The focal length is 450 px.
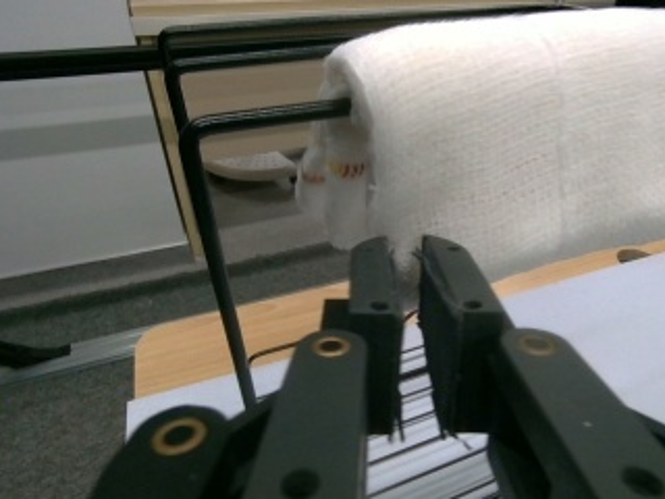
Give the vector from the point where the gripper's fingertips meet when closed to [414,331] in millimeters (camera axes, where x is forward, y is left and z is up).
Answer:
(290, -58, -66)

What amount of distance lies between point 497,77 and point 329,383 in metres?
0.077

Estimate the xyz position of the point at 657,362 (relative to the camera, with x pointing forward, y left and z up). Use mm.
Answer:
(366, -277, -97)

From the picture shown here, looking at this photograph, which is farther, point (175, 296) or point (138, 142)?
point (175, 296)

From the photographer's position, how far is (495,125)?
0.101 m

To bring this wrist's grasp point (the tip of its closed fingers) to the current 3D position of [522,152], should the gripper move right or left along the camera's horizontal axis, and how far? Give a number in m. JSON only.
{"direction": "right", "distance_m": 0.030}

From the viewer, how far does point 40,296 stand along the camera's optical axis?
4.492 ft

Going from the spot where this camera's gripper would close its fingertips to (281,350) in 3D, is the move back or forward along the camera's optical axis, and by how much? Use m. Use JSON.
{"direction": "forward", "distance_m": 0.290}

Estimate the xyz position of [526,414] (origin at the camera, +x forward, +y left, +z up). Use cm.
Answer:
(5.7, -2.5, -2.2)

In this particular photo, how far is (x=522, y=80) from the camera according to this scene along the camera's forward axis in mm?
100

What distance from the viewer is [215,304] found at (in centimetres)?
132.9

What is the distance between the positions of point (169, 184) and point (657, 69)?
4.398 ft

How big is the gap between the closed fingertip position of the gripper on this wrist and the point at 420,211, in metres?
0.019

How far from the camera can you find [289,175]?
184.4 cm

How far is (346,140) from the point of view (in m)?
0.114

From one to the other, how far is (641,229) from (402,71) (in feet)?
0.333

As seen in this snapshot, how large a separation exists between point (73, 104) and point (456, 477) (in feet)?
3.958

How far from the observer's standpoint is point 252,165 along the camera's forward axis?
1.799 meters

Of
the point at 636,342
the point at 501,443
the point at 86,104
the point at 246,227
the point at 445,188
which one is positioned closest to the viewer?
the point at 501,443

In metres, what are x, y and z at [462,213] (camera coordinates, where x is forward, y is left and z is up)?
(0.108, -0.032, 0.009)

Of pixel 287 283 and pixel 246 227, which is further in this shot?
pixel 246 227

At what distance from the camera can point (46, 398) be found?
1083 mm

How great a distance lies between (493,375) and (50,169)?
1364 millimetres

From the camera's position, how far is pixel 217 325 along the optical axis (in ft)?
1.434

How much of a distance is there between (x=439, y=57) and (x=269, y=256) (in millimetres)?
1441

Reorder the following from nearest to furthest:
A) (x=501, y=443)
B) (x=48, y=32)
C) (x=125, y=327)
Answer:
(x=501, y=443), (x=48, y=32), (x=125, y=327)

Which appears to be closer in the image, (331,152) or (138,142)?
(331,152)
